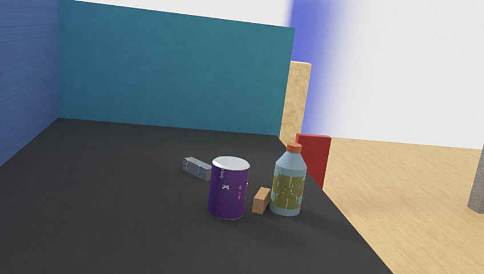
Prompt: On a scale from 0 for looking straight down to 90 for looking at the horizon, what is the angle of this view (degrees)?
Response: 76

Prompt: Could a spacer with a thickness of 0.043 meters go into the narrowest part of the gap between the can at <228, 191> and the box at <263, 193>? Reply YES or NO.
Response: NO.

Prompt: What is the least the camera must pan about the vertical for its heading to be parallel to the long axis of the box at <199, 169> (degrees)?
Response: 48

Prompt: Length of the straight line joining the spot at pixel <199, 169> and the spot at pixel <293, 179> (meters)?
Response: 0.266

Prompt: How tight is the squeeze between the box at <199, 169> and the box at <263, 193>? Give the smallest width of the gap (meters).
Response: 0.146

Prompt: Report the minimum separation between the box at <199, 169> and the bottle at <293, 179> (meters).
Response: 0.175

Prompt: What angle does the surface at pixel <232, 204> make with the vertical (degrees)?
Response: 0

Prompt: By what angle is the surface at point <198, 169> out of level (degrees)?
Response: 89

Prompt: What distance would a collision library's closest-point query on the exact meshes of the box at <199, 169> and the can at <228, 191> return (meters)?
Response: 0.138

